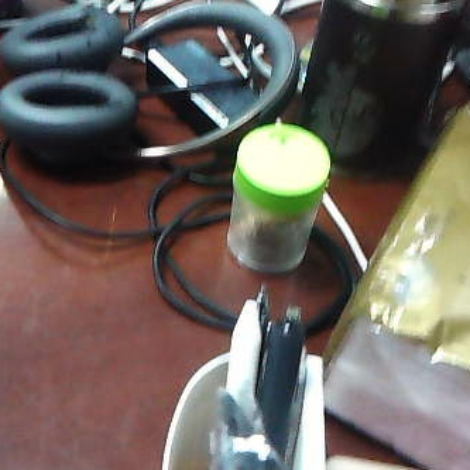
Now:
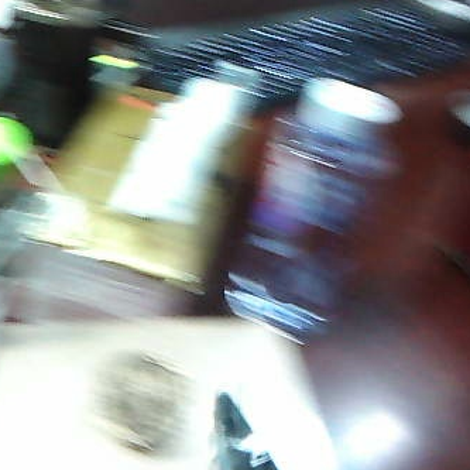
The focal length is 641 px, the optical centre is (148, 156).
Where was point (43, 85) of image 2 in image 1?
[361, 95]
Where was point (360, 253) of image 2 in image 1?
out of view
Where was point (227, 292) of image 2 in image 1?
out of view
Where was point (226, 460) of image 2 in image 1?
on the gripper
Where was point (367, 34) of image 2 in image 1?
out of view
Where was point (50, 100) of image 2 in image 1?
[365, 115]
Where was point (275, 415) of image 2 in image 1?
out of view
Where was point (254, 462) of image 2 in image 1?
on the gripper
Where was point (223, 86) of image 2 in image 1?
out of view
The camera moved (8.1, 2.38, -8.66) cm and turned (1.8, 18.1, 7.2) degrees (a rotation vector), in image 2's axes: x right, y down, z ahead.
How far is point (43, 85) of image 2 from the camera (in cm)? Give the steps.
Match in image 1: (361, 95)
Lens distortion: small
Without the rotation = (361, 95) rotated by (-1.8, -18.1, -7.2) degrees = (144, 105)
Shift in x = 144 − 43 = 101 px
Pixels from centre = 144 − 148 = -4 px
Depth = (focal length × move right − pixels from centre × move ahead) ÷ shift = (641 × 8.1 − (-4) × (-8.66)) ÷ 101 = (5192.1 − 34.64) ÷ 101 = 5157.46 ÷ 101 = 51.1 cm
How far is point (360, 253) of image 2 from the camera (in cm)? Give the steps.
Match in image 1: out of view, so can't triangulate
Depth by eye ≈ 51.2 cm
